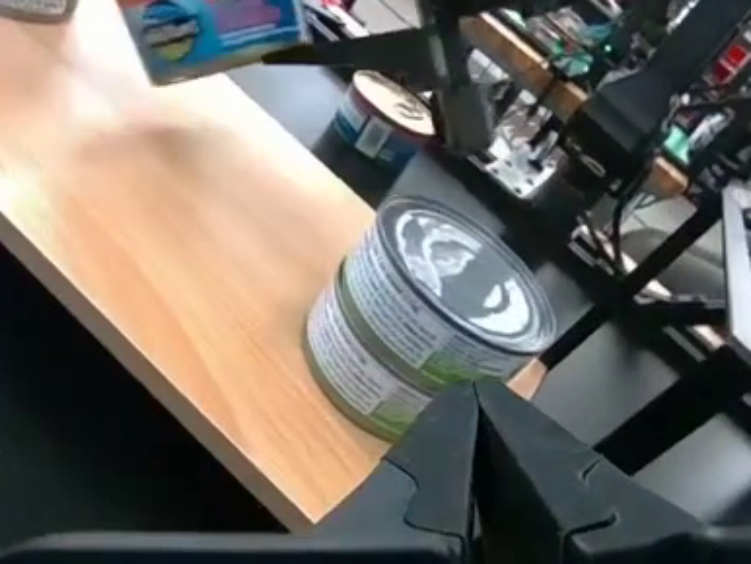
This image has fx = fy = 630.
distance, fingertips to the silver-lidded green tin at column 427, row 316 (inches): 4.3
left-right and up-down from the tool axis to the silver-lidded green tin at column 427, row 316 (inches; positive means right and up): [-0.3, -0.9]
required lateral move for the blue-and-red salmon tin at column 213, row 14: left
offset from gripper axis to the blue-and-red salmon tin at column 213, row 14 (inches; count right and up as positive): [-4.0, 3.1]
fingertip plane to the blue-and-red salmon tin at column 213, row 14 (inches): 7.9
